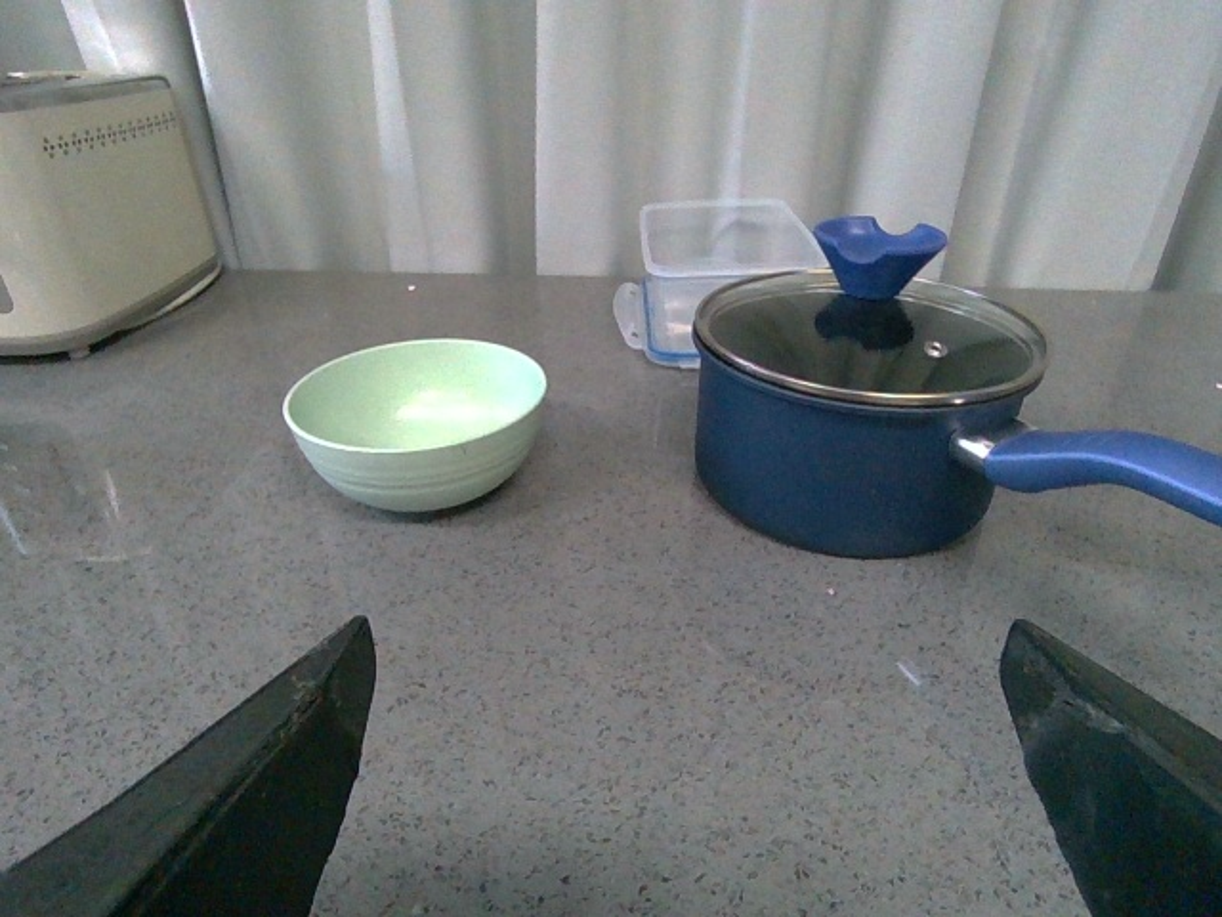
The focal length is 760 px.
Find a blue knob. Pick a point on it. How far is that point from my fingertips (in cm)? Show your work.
Where the fingertips would meet: pixel (671, 638), depth ≈ 10.0 cm
Blue knob: pixel (875, 262), depth ≈ 33.9 cm
Ahead = object depth − fingertip depth = 33.9 − 10.0 = 23.9 cm
Right of the fingertips ≈ 11.0 cm
Down from the fingertips ≈ -11.4 cm
Distance = √(ahead² + right² + down²) = √(23.9² + 11.0² + (-11.4)²) = 28.7 cm
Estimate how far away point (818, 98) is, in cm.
65.0
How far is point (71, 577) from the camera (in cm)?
35.1
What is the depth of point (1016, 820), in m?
0.245
